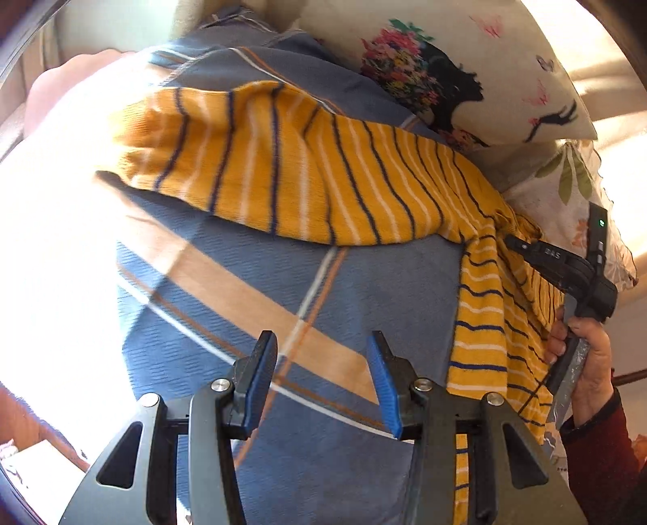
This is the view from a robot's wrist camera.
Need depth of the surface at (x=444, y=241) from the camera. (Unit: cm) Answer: approx. 22.8 cm
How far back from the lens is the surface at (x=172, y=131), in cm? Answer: approx. 13.6 cm
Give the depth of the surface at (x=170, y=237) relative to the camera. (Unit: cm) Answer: approx. 12.9 cm
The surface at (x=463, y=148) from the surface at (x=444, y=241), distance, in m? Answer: approx. 0.235 m
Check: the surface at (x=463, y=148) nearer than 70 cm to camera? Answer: yes
